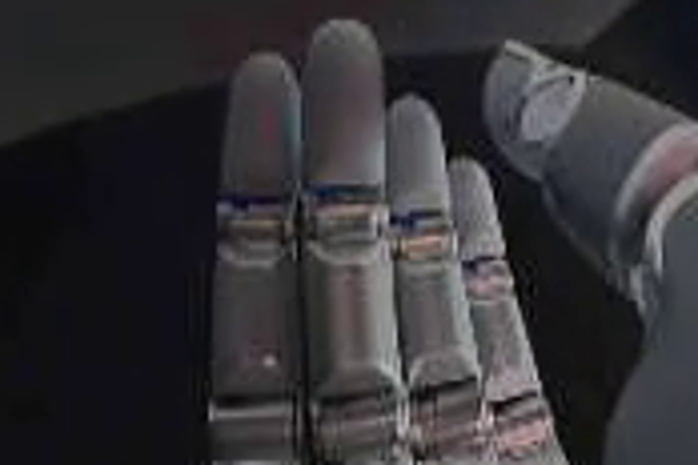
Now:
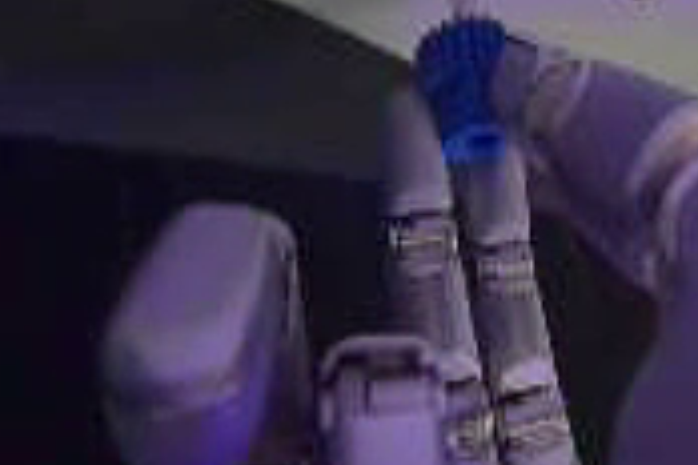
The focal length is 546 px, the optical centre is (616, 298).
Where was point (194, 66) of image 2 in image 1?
[263, 6]
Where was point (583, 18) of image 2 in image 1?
out of view
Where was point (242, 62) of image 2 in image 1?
out of view
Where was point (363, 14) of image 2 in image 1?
out of view
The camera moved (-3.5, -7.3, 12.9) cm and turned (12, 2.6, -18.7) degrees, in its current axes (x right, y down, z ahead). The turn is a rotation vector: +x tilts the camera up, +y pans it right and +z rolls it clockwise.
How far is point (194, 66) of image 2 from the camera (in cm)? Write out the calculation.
Same point in image 1: (263, 6)
Lens distortion: too large to triangulate
Estimated depth: about 11.9 cm
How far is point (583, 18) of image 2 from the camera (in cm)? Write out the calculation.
Same point in image 1: out of view, so can't triangulate
Estimated depth: about 16.3 cm
